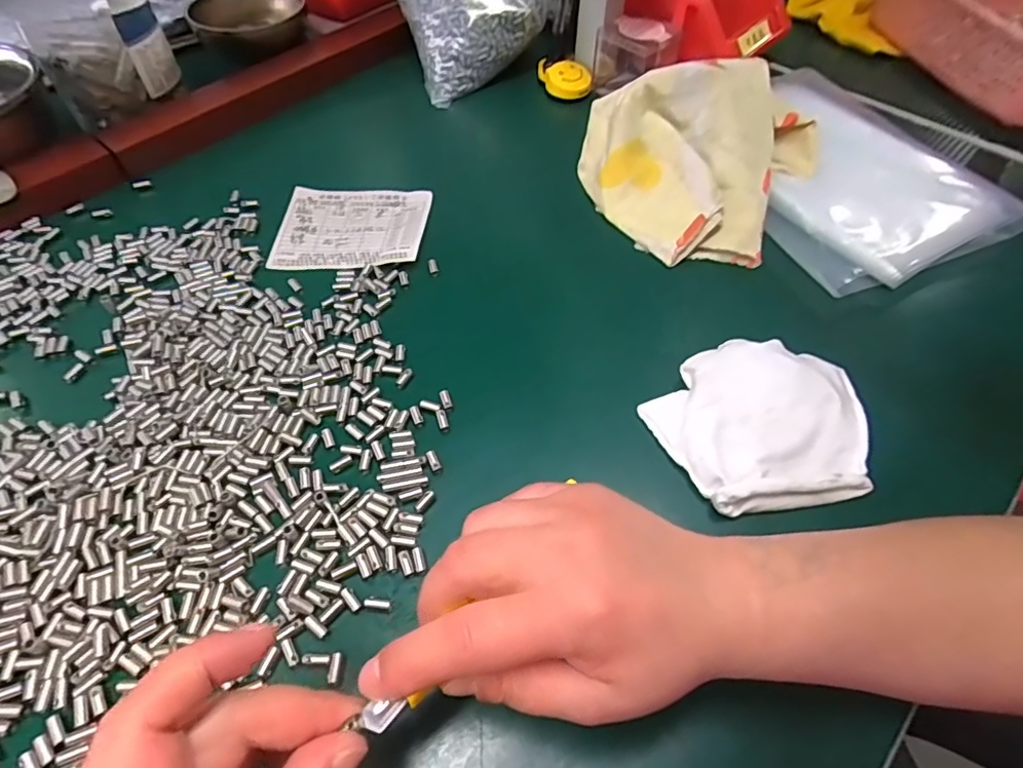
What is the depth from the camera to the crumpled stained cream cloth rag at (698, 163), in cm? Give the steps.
Edge pixels: (578, 163), (816, 163)
Actual size across the view ≈ 17.7 cm
Apparent size = 816 − 578 = 238 px
Focal length ≈ 570 px
Distance from the camera = focal length × actual size / apparent size = 570 × 17.7 / 238 = 42.4 cm
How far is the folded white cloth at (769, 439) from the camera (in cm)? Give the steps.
Edge pixels: (639, 415), (866, 417)
Actual size across the view ≈ 12.6 cm
Apparent size = √((866 − 639)² + (417 − 415)²) = 227 px
Distance from the camera = focal length × actual size / apparent size = 570 × 12.6 / 227 = 31.6 cm
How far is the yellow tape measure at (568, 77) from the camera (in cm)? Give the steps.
Edge pixels: (537, 77), (592, 77)
Actual size across the view ≈ 5.2 cm
Apparent size = 592 − 537 = 55 px
Distance from the camera = focal length × actual size / apparent size = 570 × 5.2 / 55 = 53.9 cm
